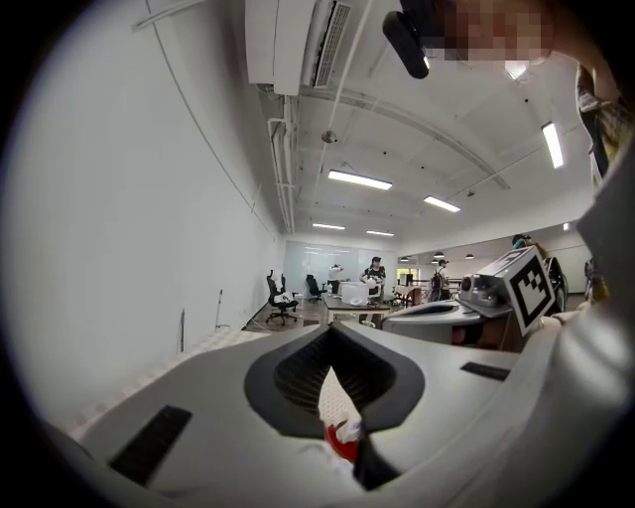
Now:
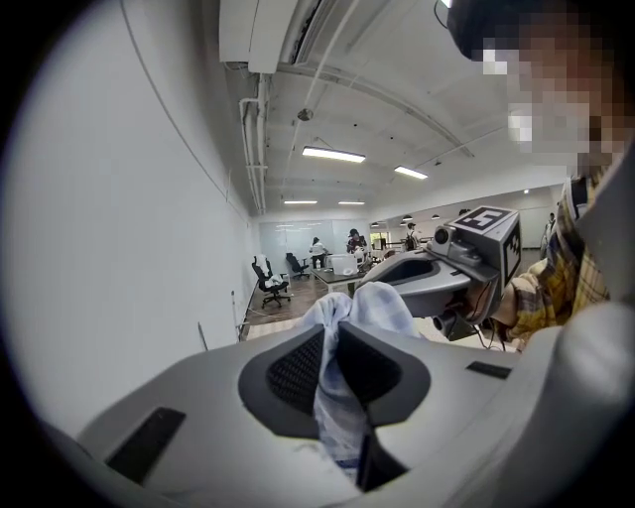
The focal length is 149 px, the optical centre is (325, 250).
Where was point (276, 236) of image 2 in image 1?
[301, 257]
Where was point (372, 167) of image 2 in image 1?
[403, 197]
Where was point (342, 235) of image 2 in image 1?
[366, 265]
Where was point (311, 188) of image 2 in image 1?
[340, 214]
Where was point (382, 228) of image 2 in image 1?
[412, 264]
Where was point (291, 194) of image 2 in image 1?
[320, 218]
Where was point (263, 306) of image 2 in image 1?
[267, 320]
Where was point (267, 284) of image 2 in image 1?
[276, 299]
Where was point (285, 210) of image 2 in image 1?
[313, 233]
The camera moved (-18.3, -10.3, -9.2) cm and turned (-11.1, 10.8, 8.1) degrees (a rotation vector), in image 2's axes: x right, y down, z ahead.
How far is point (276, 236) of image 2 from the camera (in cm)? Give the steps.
In image 1: (301, 257)
Lens distortion: small
Corrected for the turn = (301, 257) rotated by (11.1, -10.8, -8.1) degrees = (270, 233)
Disparity in x = 270 - 276 = -6 px, too small to triangulate
Depth by eye: about 530.3 cm
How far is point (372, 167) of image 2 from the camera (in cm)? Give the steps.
In image 1: (403, 197)
Lens distortion: too large to triangulate
Depth by eye: about 425.0 cm
